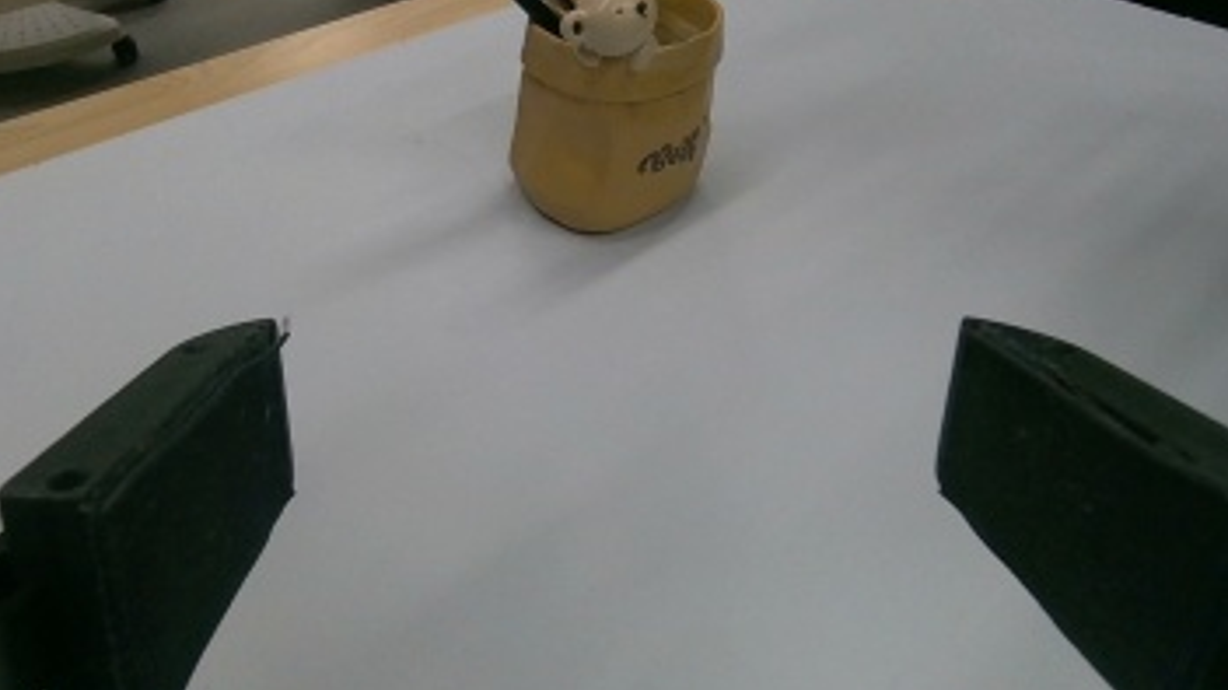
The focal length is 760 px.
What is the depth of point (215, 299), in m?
0.290
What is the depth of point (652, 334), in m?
0.275
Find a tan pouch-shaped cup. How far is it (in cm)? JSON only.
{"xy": [610, 141], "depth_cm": 28.4}
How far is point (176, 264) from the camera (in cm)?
30.4
